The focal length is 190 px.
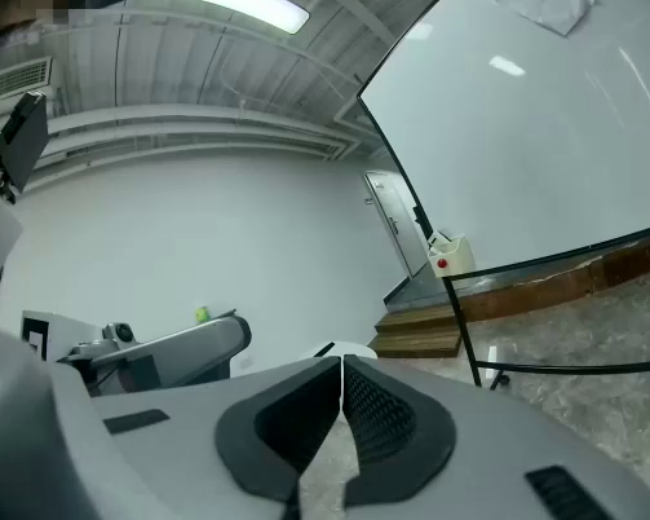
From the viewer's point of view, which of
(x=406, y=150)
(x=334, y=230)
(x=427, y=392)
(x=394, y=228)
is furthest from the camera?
(x=394, y=228)

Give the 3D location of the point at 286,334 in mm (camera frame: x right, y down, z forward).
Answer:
(-354, 668, 1696)

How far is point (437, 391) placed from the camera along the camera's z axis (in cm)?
6.0

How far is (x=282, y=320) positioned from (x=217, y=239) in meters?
0.896

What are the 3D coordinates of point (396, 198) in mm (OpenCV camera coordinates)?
(1431, -1253, 3698)

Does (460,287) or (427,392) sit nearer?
(427,392)

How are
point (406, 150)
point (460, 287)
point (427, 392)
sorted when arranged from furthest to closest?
point (460, 287) > point (406, 150) > point (427, 392)

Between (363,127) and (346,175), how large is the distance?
79.0 centimetres

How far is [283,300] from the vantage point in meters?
1.797

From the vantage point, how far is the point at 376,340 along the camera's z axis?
206.4 cm

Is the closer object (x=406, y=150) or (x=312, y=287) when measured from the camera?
(x=406, y=150)

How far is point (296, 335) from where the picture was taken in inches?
68.90

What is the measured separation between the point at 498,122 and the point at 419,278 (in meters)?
2.796

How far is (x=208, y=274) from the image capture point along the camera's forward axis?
4.610 feet

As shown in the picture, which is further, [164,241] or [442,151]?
[164,241]

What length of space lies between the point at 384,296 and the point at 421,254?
1625 mm

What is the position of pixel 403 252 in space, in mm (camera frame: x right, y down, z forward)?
(1368, -123, 3225)

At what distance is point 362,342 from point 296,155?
100.40 inches

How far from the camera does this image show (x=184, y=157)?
1.520 meters

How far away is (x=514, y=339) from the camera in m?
1.125

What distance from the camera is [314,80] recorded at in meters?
1.704

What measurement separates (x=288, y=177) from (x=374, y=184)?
1.781m

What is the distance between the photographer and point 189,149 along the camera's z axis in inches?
60.90
